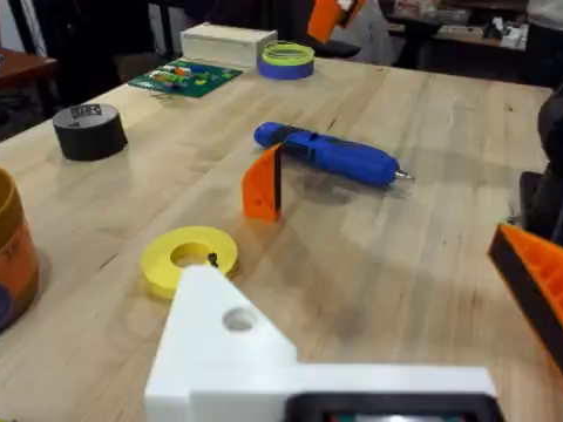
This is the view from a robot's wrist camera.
Question: Estimate how far from the lens pixel column 339, row 249 is.
Answer: roughly 43.9 centimeters

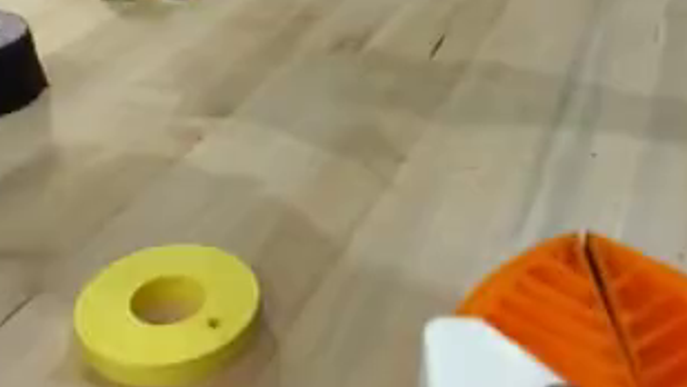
Question: Estimate how far from the lens pixel column 38, row 121 is.
Answer: roughly 58.9 centimeters

